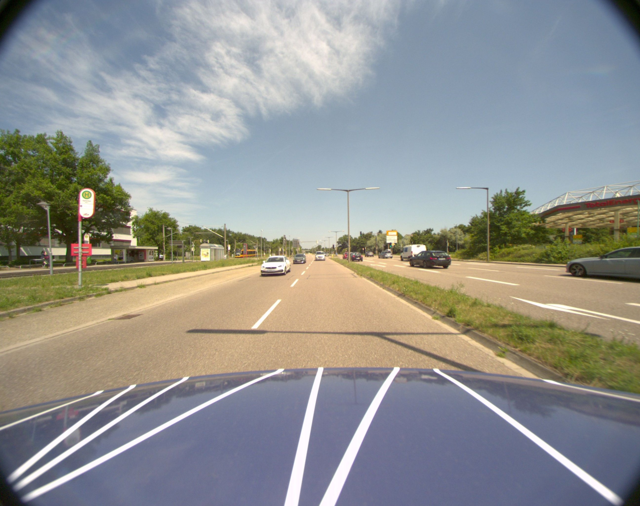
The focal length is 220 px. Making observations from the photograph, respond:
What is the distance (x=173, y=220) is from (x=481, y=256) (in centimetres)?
5619

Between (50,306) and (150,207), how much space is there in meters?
46.0

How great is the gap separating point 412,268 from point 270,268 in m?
12.9

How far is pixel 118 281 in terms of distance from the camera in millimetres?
11841

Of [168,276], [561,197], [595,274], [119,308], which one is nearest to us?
[119,308]

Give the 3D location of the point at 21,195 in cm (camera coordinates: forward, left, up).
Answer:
(2270, 3023, 602)

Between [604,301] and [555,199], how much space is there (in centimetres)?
3087

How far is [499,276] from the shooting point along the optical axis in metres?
13.0

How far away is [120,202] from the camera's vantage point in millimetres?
30068

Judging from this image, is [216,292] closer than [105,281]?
Yes

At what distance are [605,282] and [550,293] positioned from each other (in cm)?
509

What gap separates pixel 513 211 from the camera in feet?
100

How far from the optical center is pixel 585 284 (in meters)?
9.56

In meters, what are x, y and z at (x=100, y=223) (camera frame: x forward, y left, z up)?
(29.27, 28.77, 4.09)

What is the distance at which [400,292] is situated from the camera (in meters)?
7.89

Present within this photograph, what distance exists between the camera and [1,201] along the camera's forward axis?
20.6m

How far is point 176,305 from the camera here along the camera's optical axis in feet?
26.1

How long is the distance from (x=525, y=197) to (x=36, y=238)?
6130 cm

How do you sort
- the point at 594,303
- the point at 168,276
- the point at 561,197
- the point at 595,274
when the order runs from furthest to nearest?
the point at 561,197 > the point at 168,276 > the point at 595,274 > the point at 594,303

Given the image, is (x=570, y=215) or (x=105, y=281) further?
(x=570, y=215)

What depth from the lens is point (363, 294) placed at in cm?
889

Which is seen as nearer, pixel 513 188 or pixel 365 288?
pixel 365 288

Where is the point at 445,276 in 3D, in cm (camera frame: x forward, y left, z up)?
(1331, -737, -124)
